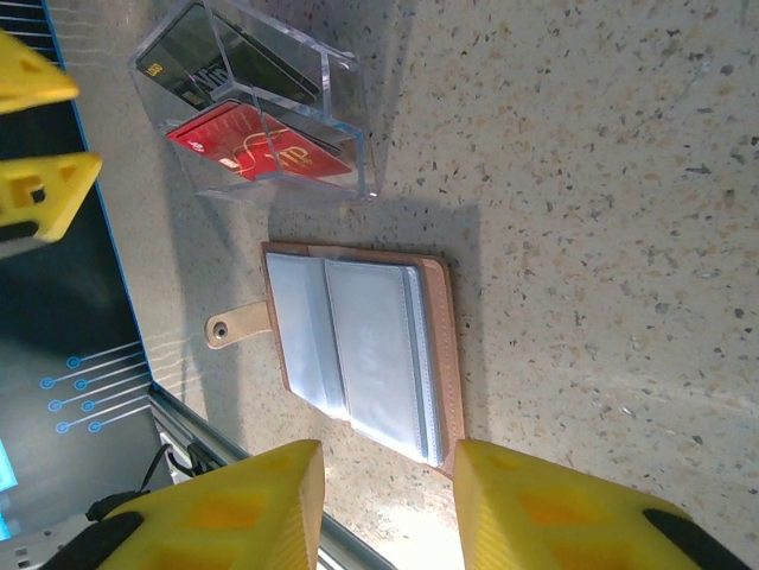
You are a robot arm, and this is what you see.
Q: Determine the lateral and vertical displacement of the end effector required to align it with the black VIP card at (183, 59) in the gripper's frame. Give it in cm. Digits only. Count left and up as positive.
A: (8.8, 7.3)
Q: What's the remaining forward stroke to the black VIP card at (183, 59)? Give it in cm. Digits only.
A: 15.4
